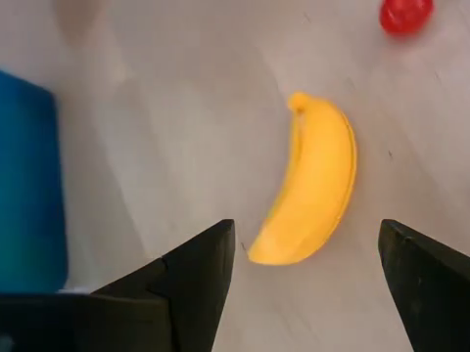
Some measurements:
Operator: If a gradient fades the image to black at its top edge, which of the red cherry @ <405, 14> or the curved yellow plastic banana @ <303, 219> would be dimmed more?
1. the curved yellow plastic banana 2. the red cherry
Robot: 2. the red cherry
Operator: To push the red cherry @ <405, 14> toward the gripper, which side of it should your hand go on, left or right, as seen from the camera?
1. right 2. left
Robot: 1. right
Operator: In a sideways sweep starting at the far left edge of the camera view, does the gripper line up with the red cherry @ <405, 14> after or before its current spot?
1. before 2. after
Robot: 2. after
